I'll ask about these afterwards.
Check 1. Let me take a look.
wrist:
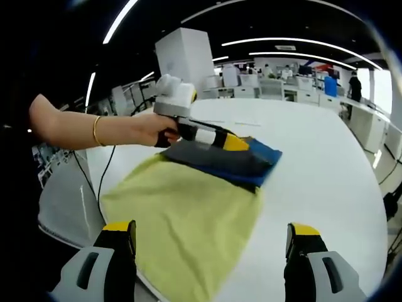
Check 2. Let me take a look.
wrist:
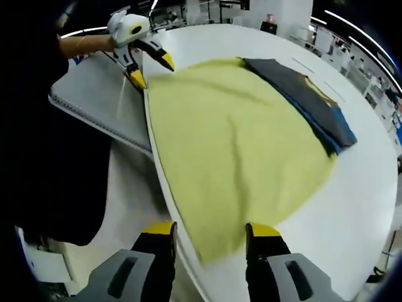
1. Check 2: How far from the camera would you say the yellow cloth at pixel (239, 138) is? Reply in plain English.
I'd estimate 16 centimeters.
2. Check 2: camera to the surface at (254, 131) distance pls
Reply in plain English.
It's roughly 17 centimeters from the lens.
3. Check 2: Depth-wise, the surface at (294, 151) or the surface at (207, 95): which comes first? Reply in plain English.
The surface at (294, 151) sits closer.
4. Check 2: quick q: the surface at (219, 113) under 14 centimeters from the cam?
no
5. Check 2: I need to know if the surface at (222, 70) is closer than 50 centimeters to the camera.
yes
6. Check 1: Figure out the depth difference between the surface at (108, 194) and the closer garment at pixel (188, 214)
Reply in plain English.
Around 7 centimeters deeper.
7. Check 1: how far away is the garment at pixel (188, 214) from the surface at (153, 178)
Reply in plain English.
That's roughly 16 centimeters.
